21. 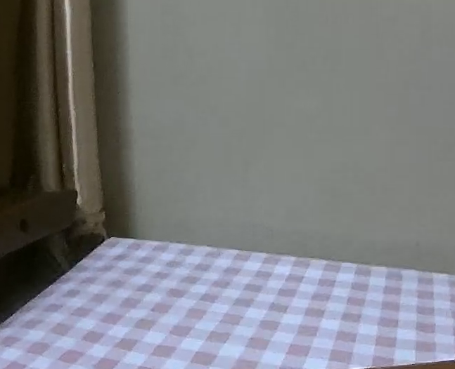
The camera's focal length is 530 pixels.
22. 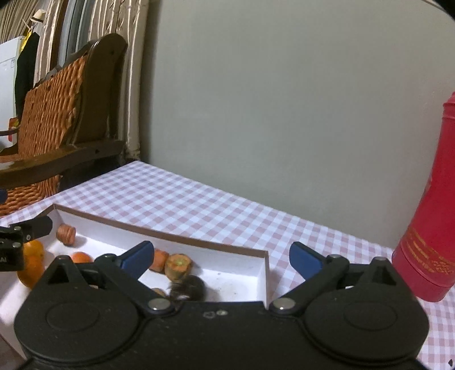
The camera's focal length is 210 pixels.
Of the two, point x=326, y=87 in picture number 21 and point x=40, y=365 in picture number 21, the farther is point x=326, y=87 in picture number 21.
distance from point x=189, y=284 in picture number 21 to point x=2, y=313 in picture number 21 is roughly 18.3 centimetres
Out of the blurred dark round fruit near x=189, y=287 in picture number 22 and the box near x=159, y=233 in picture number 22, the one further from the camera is the box.
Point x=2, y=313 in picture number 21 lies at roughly 45.9 centimetres from the camera.
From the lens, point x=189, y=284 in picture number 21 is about 45.8 centimetres away.
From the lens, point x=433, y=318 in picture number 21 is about 38.8 centimetres away.
